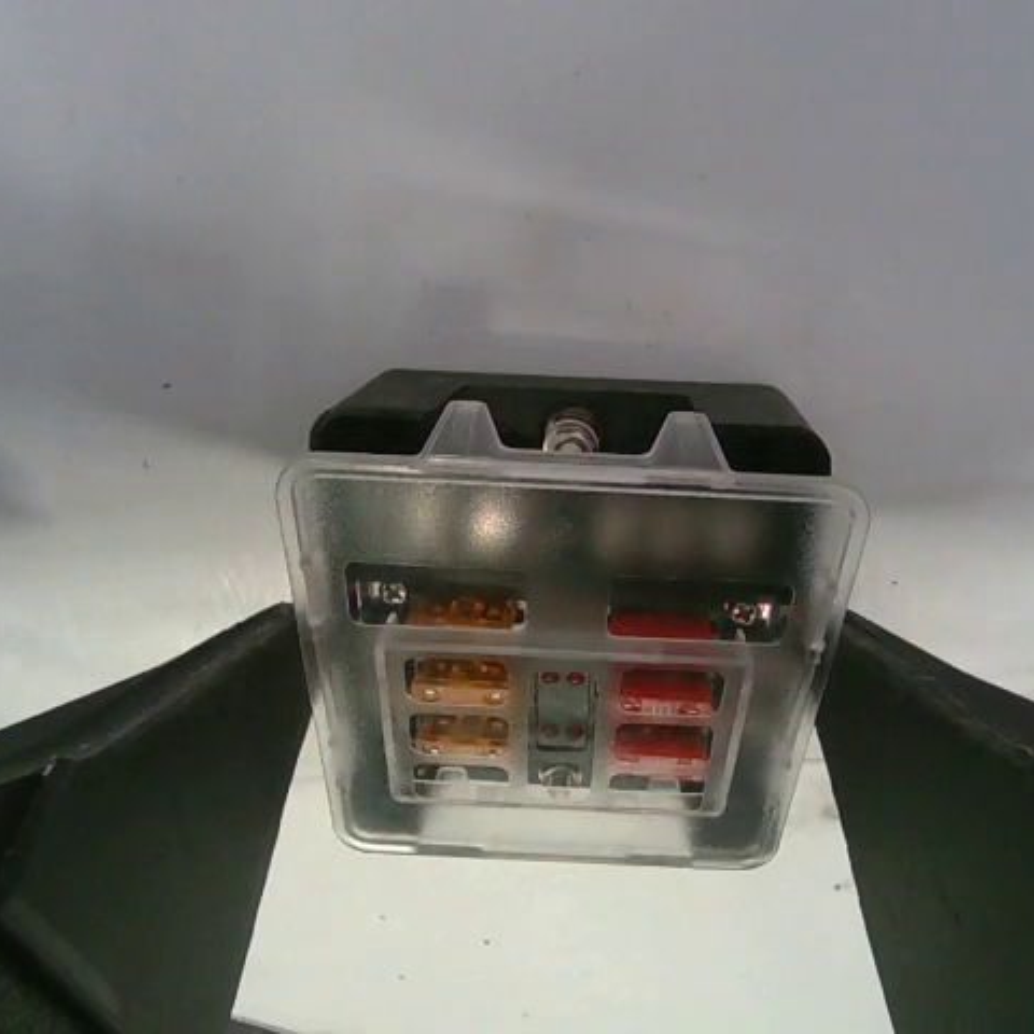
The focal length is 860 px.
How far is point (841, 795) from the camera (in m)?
0.131
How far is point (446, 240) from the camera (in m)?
0.172
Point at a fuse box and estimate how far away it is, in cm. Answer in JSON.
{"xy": [569, 647], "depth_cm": 13.4}
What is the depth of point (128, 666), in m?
0.211
